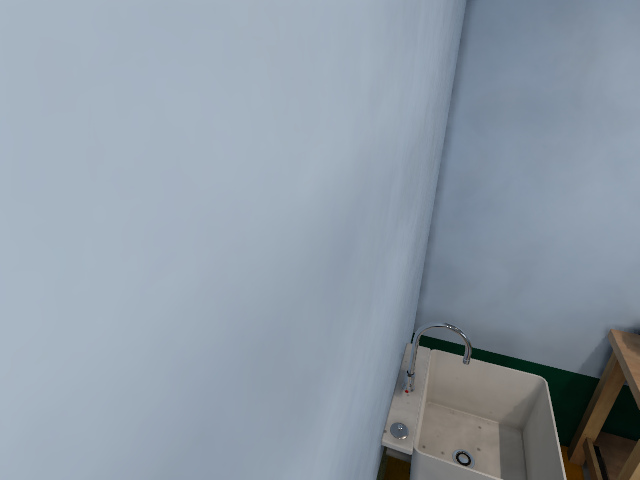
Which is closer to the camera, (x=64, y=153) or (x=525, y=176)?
(x=64, y=153)

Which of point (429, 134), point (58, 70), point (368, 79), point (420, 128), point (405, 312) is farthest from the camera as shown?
point (405, 312)

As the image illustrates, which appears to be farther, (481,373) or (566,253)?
(566,253)

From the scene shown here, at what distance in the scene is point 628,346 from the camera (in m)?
1.83

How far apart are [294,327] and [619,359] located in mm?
2106

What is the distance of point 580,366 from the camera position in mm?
2086

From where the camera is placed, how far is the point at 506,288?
205.7cm

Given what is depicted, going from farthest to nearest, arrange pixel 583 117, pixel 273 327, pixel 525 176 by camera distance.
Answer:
pixel 525 176, pixel 583 117, pixel 273 327

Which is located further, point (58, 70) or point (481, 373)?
point (481, 373)

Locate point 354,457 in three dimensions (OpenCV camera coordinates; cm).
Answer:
(7.1, 44.9, 79.9)

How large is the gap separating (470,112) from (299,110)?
176.2 centimetres

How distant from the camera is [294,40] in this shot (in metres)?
0.22

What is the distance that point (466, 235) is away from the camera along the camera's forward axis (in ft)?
6.62

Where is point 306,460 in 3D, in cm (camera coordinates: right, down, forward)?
(-1.5, 24.0, 42.1)

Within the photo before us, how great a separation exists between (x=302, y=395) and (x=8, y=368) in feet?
0.95

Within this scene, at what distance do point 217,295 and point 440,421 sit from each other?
1924 mm

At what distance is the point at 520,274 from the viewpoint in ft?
6.56

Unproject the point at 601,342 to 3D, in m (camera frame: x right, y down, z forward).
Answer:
(1.450, 0.528, 1.993)

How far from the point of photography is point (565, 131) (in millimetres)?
1678

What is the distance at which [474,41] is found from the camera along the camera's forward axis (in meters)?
1.66

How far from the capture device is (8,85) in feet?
0.29

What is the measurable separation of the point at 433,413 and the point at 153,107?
202.6 cm

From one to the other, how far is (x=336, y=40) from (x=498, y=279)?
203.2 cm
